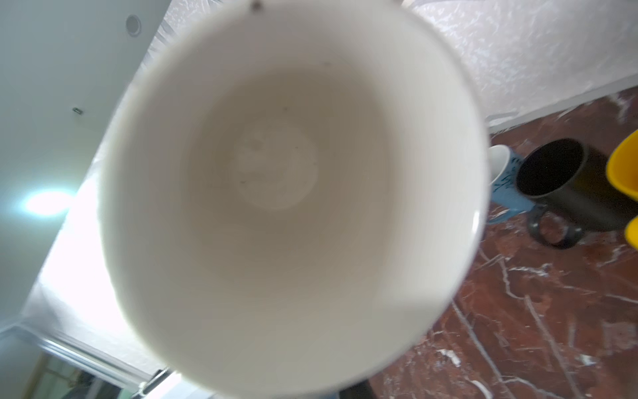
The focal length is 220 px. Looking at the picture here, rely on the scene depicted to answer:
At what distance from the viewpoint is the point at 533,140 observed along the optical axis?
1.459ft

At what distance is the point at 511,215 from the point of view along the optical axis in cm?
39.9

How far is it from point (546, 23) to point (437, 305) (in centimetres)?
51.8

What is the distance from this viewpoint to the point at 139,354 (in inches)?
25.72

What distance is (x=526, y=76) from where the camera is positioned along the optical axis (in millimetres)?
438

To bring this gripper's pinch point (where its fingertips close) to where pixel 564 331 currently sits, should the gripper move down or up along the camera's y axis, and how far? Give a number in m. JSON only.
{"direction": "down", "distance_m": 0.102}

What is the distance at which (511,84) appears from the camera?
1.533ft

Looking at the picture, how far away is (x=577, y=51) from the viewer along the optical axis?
1.184 feet

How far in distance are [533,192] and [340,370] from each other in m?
0.40

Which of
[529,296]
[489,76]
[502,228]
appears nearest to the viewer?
[529,296]

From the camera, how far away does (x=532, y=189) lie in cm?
31.7

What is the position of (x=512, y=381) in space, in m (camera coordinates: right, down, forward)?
(0.278, 0.231, 0.307)

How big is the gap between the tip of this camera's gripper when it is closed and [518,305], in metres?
0.41

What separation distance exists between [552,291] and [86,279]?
3.398 ft

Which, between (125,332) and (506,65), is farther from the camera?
(125,332)

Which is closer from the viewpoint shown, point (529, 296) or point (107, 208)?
point (107, 208)

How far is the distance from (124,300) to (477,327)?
0.50 meters

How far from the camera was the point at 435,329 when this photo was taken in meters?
0.46

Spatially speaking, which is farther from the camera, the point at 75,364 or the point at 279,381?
the point at 75,364

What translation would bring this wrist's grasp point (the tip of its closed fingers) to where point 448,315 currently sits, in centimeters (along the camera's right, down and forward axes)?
(27.7, 16.4, 35.5)

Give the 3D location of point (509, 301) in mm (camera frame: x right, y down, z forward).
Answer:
(316, 149, 356)

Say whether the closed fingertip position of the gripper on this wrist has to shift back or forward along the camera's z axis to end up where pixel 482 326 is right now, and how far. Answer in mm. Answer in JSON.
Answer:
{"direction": "forward", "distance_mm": 283}

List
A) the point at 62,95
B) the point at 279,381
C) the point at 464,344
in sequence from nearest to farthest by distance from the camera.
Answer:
the point at 279,381
the point at 464,344
the point at 62,95

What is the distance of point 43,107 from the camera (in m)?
1.41

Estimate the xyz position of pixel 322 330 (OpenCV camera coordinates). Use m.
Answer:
(0.004, 0.042, 0.079)

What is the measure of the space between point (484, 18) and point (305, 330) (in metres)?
0.54

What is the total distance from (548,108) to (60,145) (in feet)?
8.11
